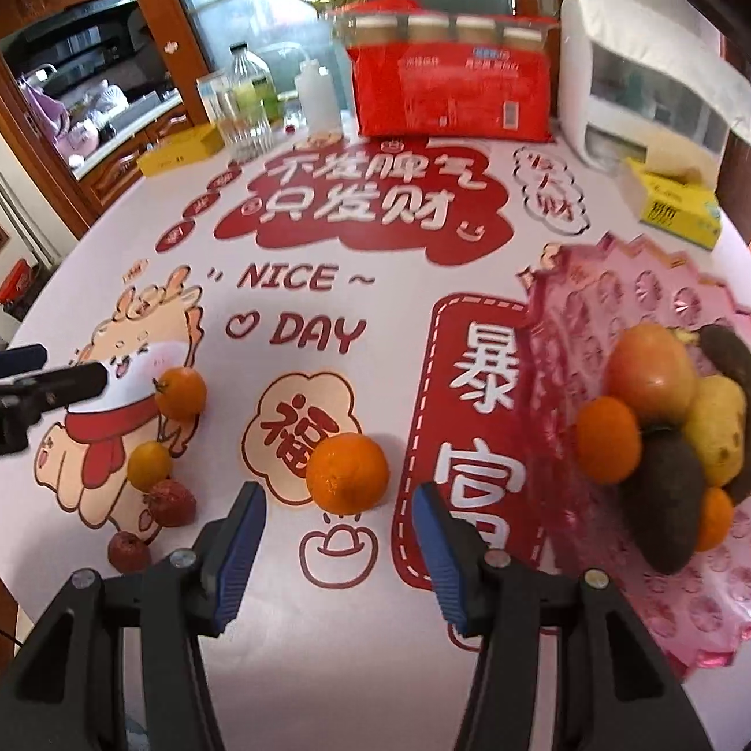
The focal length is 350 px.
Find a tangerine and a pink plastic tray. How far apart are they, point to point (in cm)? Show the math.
Tangerine: pixel (348, 468), depth ≈ 17.3 cm
Pink plastic tray: pixel (595, 290), depth ≈ 17.7 cm
Gap across the image ≈ 19.2 cm
Depth gap = 17.7 − 17.3 = 0.4 cm
Total distance = √(gap across the image² + depth gap²) = √(19.2² + 0.4²) = 19.2 cm
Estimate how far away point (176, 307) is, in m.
0.311
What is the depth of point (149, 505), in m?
0.196
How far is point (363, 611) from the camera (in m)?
0.170
